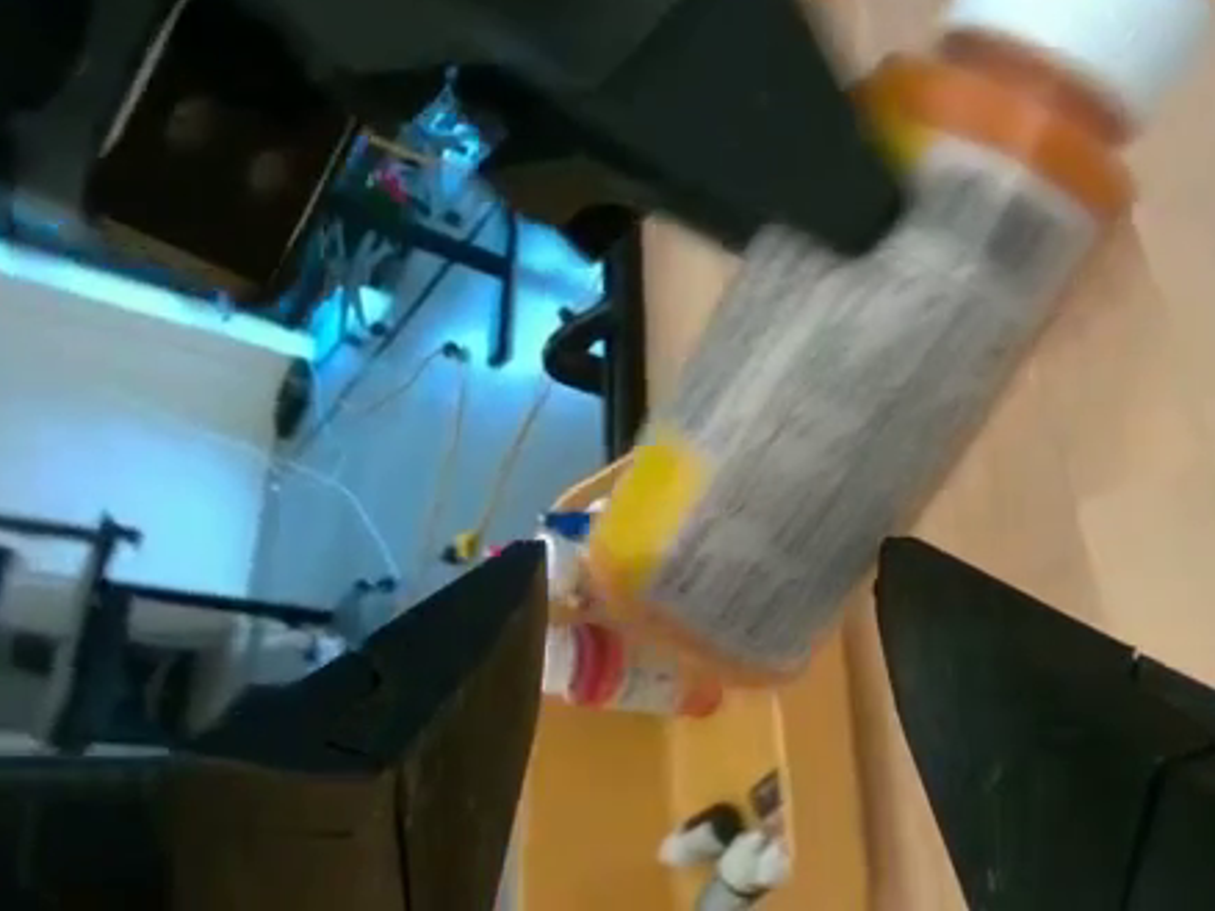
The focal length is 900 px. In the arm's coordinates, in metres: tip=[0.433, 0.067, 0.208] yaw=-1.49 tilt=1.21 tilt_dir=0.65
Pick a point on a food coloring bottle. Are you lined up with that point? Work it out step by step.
Food coloring bottle: pixel (828, 386)
Where the gripper would land, going straight down: (724, 576)
Gap right in the image ≈ 0.021 m
Gap up in the image ≈ 0.015 m
Image right, in the arm's axes = (cos(yaw), sin(yaw)) = (cos(-1.49), sin(-1.49)) = (0.081, -0.997)
Image up, in the arm's axes = (-sin(yaw), cos(yaw)) = (0.997, 0.081)
Move = gap right × image right + gap up × image up = 0.021 × (0.081, -0.997) + 0.015 × (0.997, 0.081) = (0.017, -0.020) m
New position = tip + move = (0.433, 0.067) + (0.017, -0.020) = (0.450, 0.047) m
Length of the move = √(0.017² + (-0.020)²) = 0.026 m
Lined up (within 0.02 m)? 0.026 ≥ 0.02, so no
